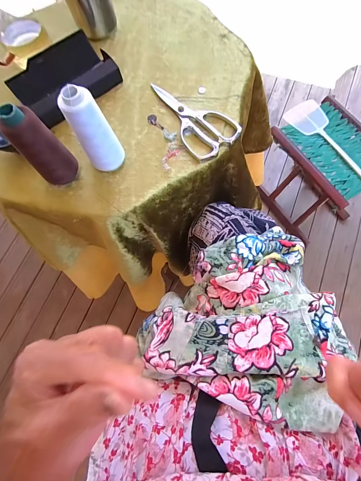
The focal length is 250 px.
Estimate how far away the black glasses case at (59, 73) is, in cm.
40.2
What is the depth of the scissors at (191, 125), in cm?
38.8
